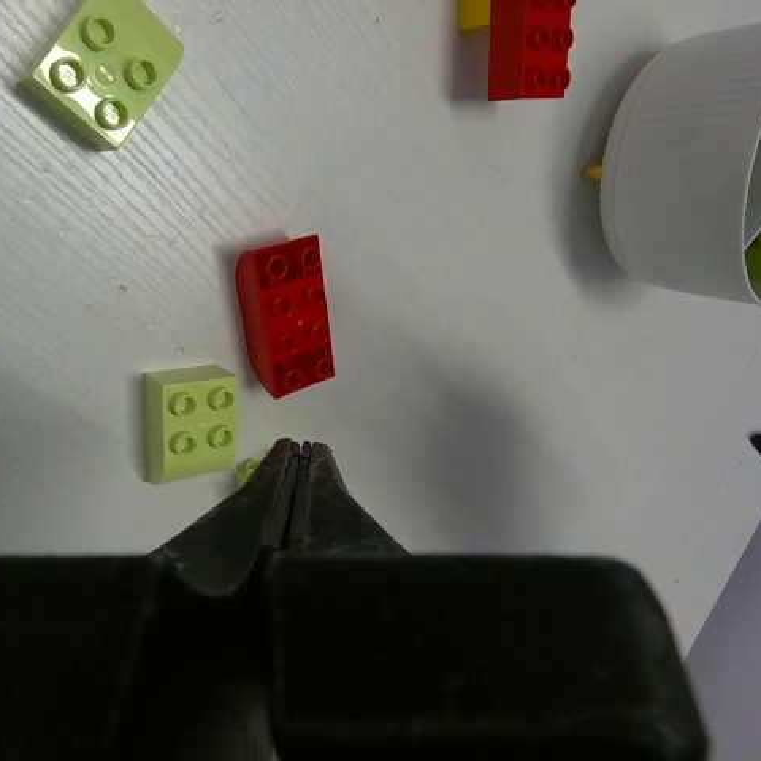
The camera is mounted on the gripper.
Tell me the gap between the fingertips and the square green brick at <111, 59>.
The gap between the jaw tips and the square green brick at <111, 59> is about 13.8cm.
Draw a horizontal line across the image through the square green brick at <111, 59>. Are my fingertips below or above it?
In the image, the fingertips are below the square green brick at <111, 59>.
